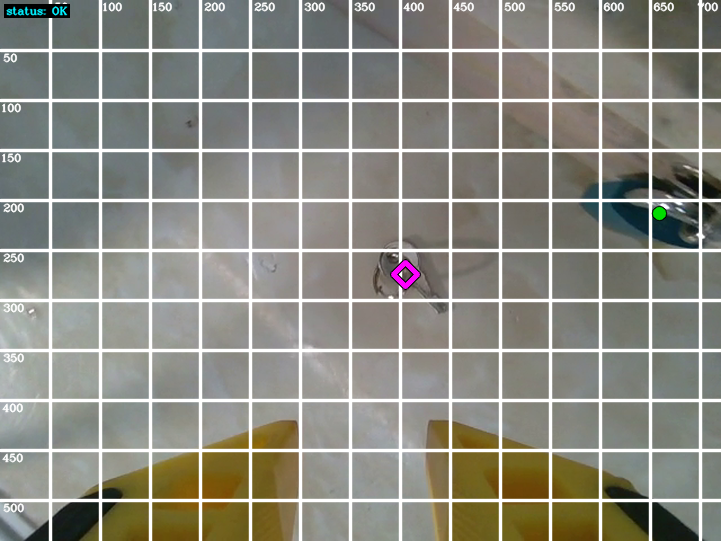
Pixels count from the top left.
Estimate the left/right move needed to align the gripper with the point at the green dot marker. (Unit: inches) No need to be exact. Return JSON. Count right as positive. {"right_in": 3}
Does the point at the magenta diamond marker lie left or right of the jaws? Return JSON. {"estimate": "right"}
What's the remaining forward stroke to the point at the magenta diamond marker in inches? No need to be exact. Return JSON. {"estimate_in": 3}
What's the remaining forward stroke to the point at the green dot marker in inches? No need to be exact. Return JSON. {"estimate_in": 1}
